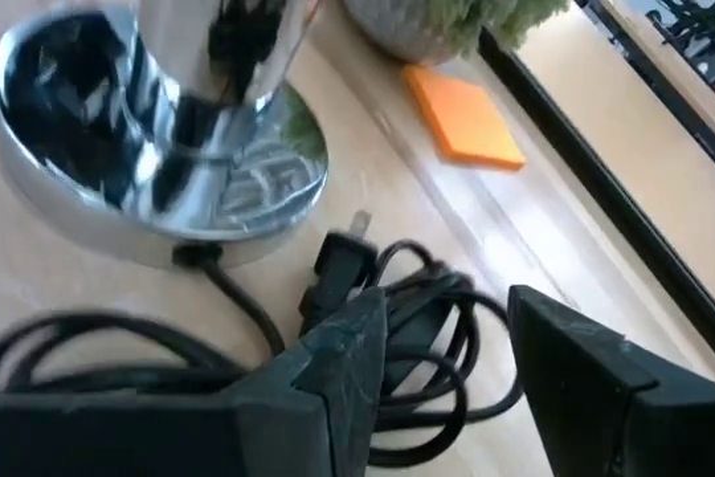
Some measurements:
pointing at the round chrome base disc at column 134, row 198: required horizontal and vertical move
Round it. Reply in plain English.
Answer: Translate 0.08 m left and 0.03 m up.
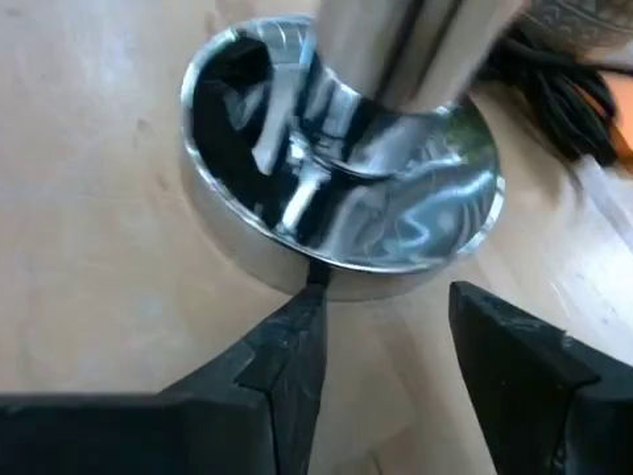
pointing at the round chrome base disc at column 388, row 228: required horizontal and vertical move
Round it. Reply in plain English.
Answer: Translate 0.00 m left and 0.02 m up.
